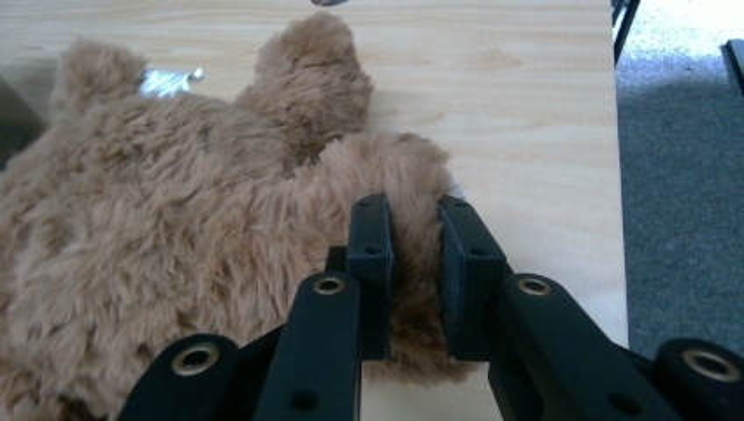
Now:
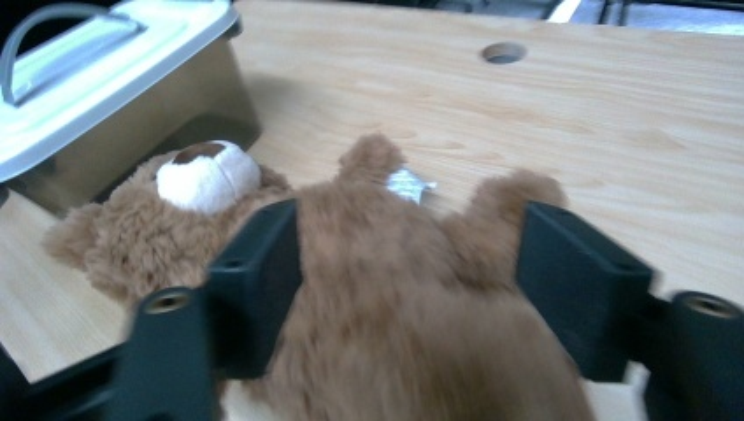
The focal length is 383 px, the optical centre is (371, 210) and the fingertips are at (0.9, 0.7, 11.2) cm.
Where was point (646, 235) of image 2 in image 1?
[490, 163]
